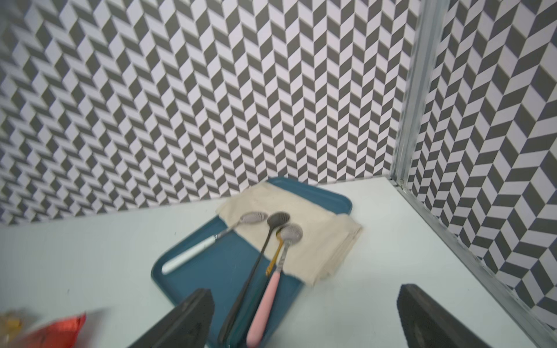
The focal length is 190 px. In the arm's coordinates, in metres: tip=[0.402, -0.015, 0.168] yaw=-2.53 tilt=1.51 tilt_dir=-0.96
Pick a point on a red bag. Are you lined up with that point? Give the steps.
Red bag: pixel (59, 329)
Spot straight below the gripper: below the image
Gap right in the image ≈ -0.286 m
Gap up in the image ≈ 0.059 m
Image right, in the arm's axes = (cos(yaw), sin(yaw)) = (cos(-2.53), sin(-2.53)) = (-0.819, -0.574)
Image up, in the arm's axes = (-sin(yaw), cos(yaw)) = (0.574, -0.819)
Move = gap right × image right + gap up × image up = -0.286 × (-0.819, -0.574) + 0.059 × (0.574, -0.819) = (0.268, 0.116) m
New position = tip + move = (0.402, -0.015) + (0.268, 0.116) = (0.670, 0.101) m
Distance to move = √(0.268² + 0.116²) = 0.292 m
Lined up (within 0.02 m)? 0.292 ≥ 0.02, so no
